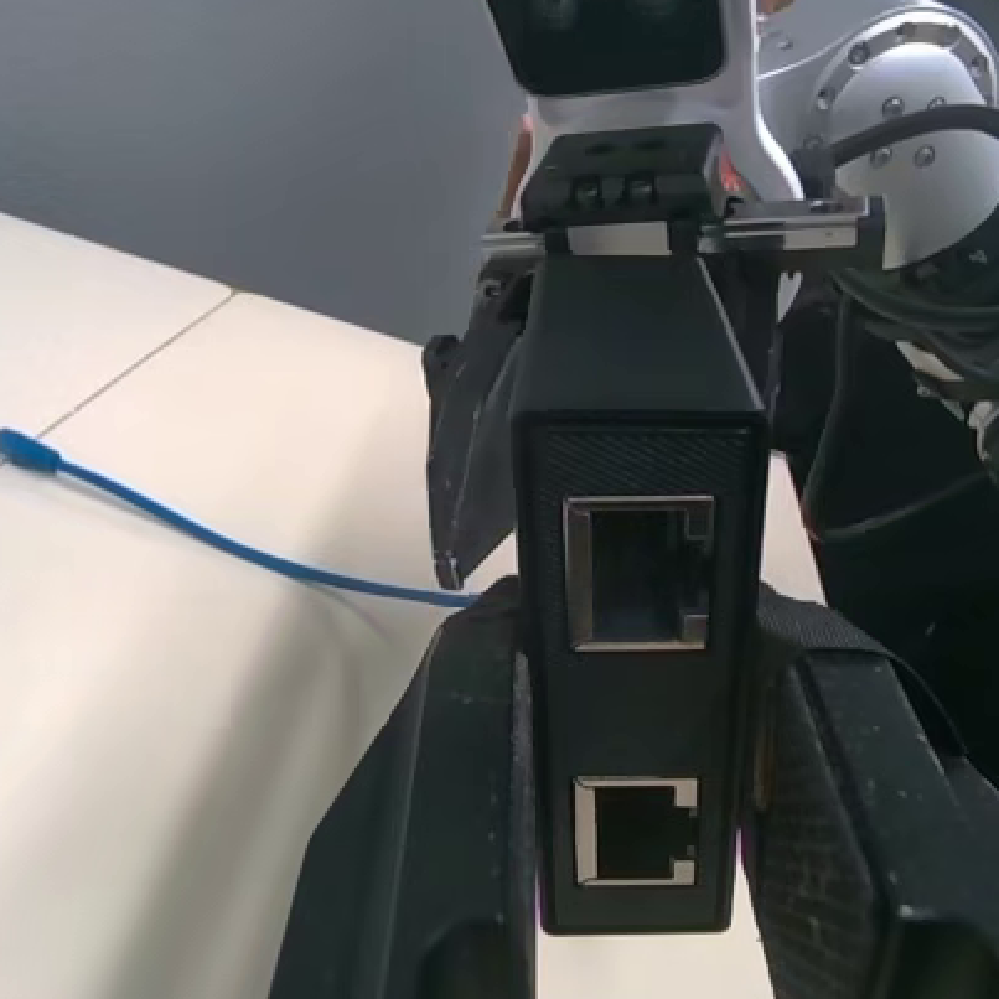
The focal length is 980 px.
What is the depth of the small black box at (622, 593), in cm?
8.1
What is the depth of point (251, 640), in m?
0.359
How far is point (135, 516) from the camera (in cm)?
40.1
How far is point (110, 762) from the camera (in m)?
0.294
